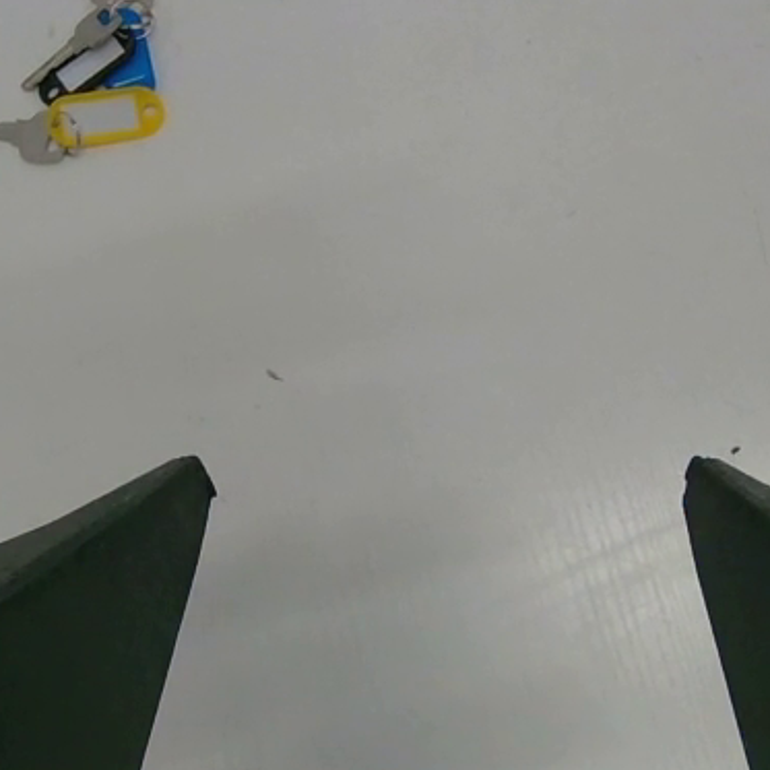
<question>To grab the tag at (114, 114), do I steer left or right?</question>
<answer>left</answer>
<question>what's the forward distance to the tag at (114, 114) from the fingertips along the approach axis
I need it in centimeters. No need to be exact. Don't use digits.</question>
<answer>twenty-two centimetres</answer>
